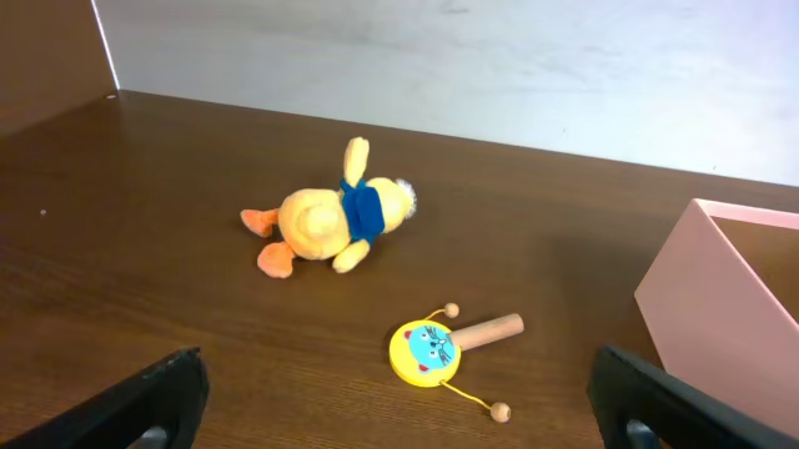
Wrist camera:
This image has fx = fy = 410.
Measure the sideways offset of the yellow cat-face rattle drum at (x=426, y=347) from the jaws. Answer in centimeters. Answer: Looks like 1.8cm to the right.
Is the wooden handle at (x=481, y=334) left or right of the robot hand? Answer: Easy: right.
If the gripper moves 7.9cm in the direction it points, is it still short of the yellow cat-face rattle drum at (x=426, y=347), or not? Answer yes or no. Answer: Yes
how far ahead of the gripper tips is the wooden handle at (x=481, y=334) along its axis
Answer in centimeters. Answer: About 16.0cm.
